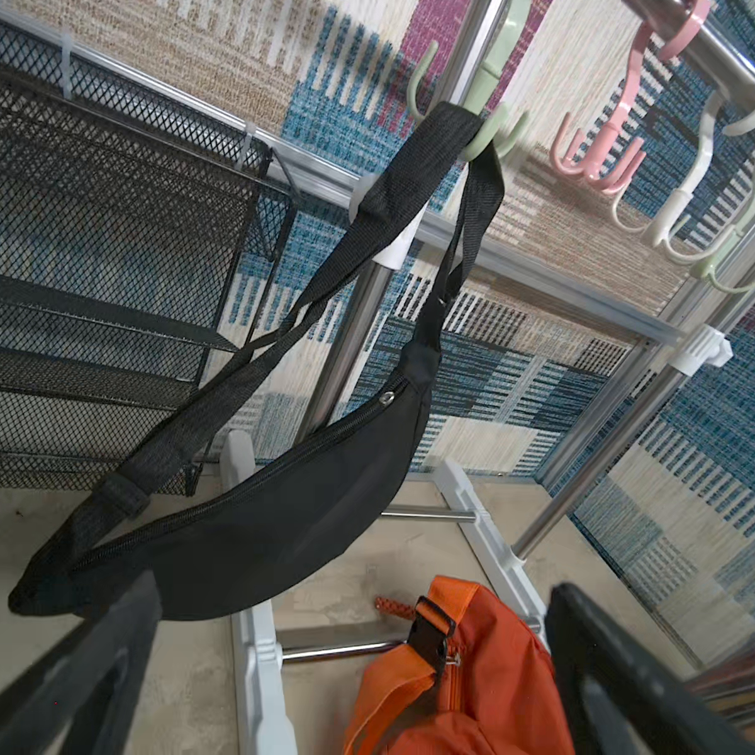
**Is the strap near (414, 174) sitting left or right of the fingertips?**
Right.

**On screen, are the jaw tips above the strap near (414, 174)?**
No.

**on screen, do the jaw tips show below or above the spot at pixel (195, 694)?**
Above.

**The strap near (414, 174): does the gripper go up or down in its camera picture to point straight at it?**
Up.

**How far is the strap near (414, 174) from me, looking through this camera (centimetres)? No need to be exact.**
23 cm.

